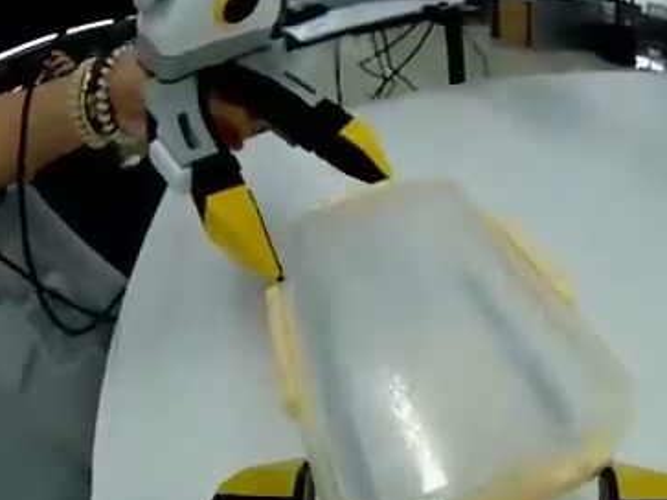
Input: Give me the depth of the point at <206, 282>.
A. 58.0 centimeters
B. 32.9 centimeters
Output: B.
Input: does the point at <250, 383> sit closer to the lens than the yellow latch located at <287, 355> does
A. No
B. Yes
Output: A.
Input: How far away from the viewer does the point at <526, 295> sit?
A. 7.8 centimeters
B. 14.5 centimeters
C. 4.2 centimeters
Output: B.
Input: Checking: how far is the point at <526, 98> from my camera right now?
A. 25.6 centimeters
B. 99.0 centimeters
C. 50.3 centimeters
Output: C.
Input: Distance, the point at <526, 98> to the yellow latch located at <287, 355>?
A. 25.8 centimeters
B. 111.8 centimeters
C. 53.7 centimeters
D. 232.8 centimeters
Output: C.
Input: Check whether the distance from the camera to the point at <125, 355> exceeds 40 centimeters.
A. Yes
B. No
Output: B.
